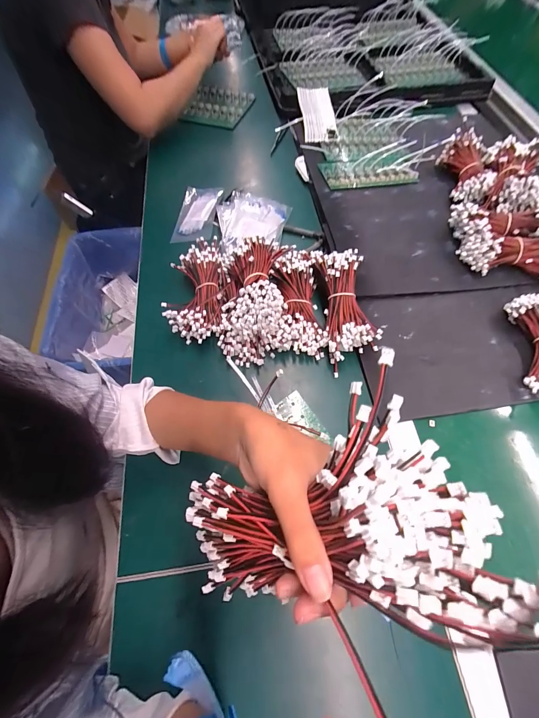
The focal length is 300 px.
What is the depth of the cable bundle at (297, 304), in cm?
47.5
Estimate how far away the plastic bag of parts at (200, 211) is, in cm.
60.4
